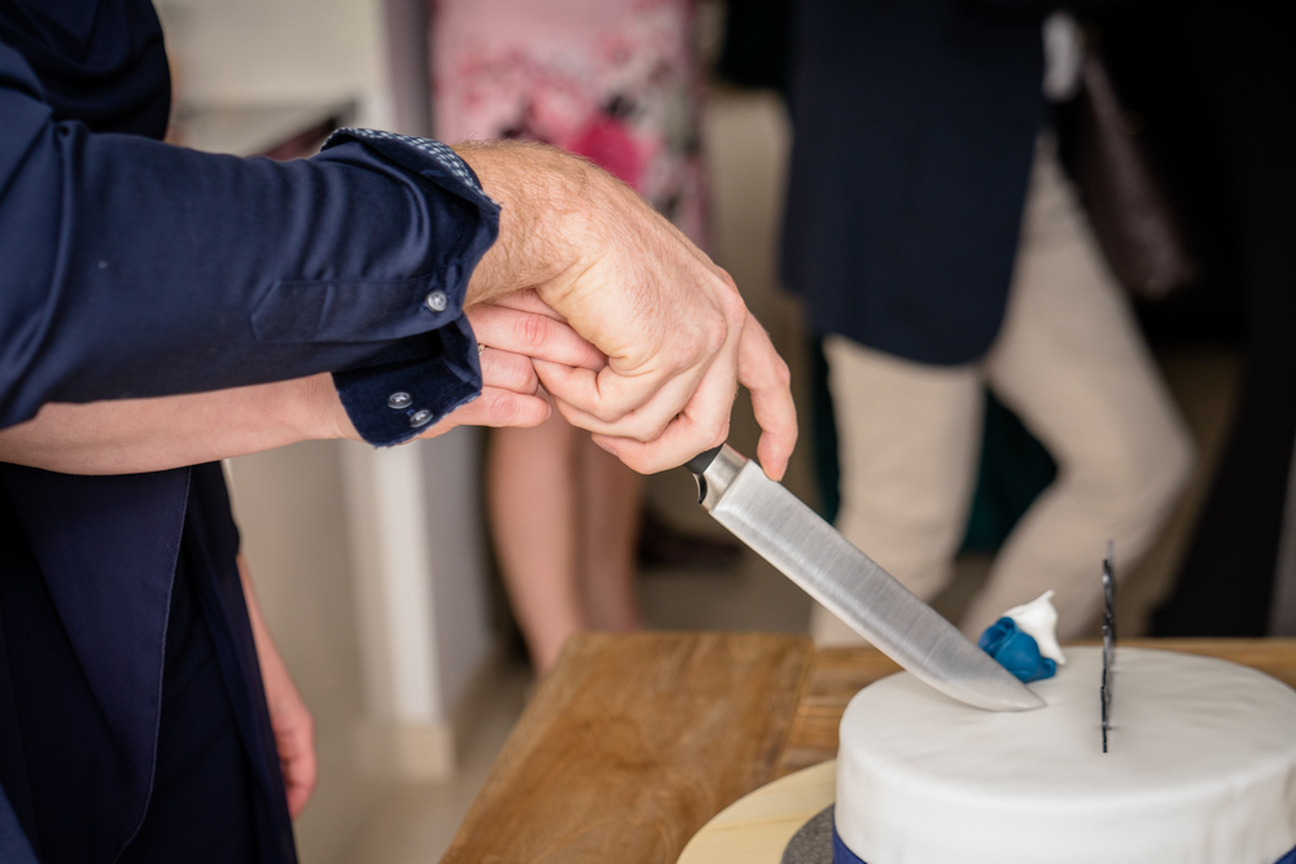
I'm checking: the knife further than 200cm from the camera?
no
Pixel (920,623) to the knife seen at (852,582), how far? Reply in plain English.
About 3.9cm.
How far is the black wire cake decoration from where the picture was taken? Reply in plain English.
Estimated at 91.7cm.
